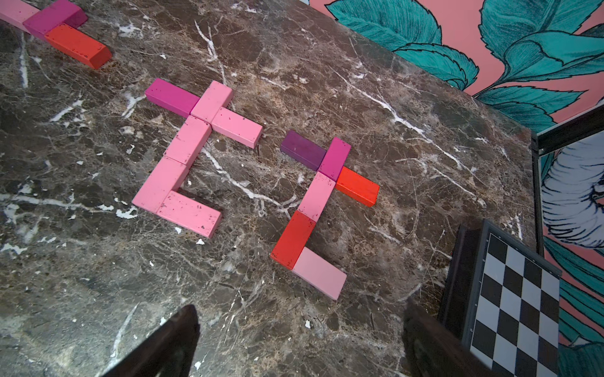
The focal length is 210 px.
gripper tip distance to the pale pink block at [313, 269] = 6.1 inches
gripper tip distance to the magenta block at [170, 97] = 11.7 inches
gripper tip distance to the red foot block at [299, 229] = 6.4 inches
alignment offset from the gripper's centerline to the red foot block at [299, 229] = left 0.1 inches, down 2.5 inches
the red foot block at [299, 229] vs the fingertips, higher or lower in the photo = higher
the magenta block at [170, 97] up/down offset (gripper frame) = up 2.7 inches
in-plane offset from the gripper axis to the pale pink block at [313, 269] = right 0.6 inches, down 3.8 inches
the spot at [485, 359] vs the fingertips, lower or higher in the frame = lower
